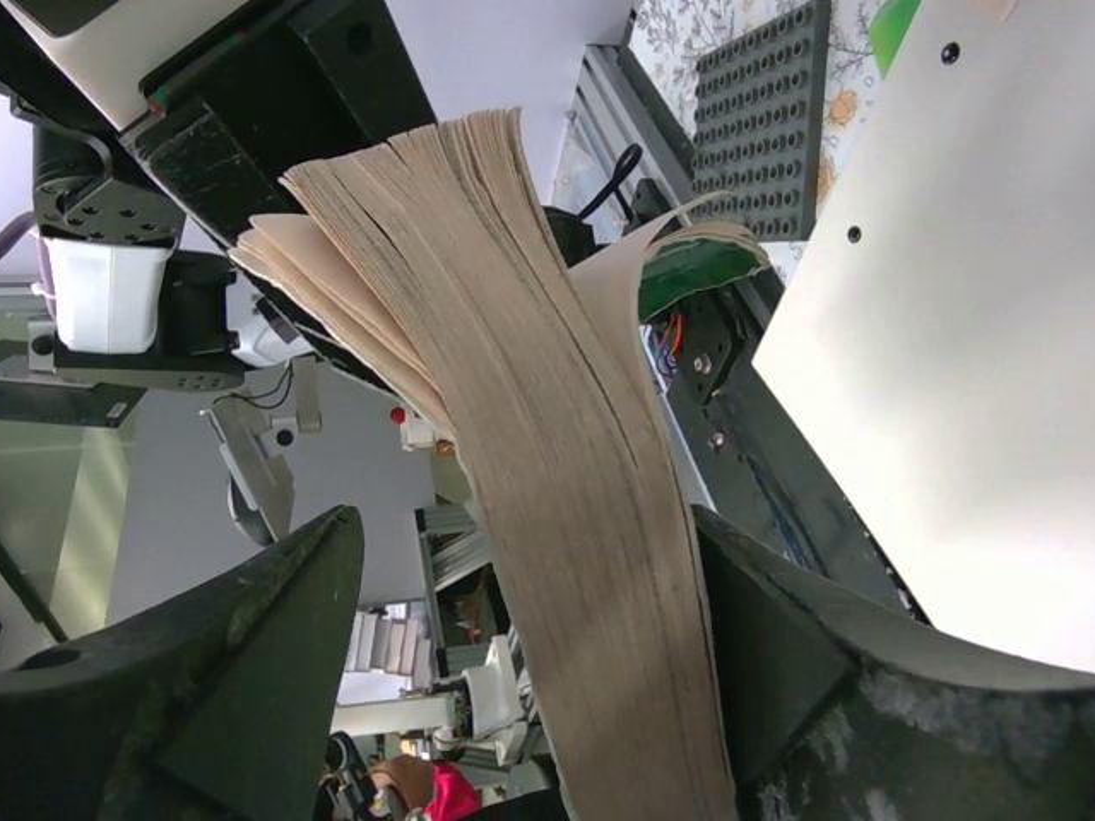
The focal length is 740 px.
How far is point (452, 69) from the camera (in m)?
0.720
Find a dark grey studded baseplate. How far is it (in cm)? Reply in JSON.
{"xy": [763, 72], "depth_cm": 44.0}
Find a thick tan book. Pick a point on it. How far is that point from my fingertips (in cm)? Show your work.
Where the fingertips would meet: at (517, 510), depth ≈ 14.9 cm
Thick tan book: at (416, 260), depth ≈ 10.8 cm
Forward = object depth - fingertip depth = 10.8 - 14.9 = -4.1 cm
Right of the fingertips ≈ -1.5 cm
Down from the fingertips ≈ -4.1 cm
Total distance = √(forward² + right² + down²) = √((-4.1)² + (-1.5)² + (-4.1)²) = 6.0 cm
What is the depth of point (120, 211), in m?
0.318
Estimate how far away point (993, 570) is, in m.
0.310
